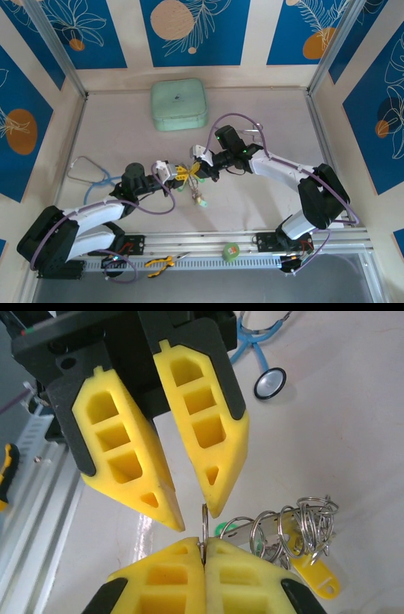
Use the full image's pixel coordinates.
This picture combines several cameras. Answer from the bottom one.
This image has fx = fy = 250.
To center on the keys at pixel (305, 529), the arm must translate right.
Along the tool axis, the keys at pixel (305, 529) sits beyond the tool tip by eight centimetres.
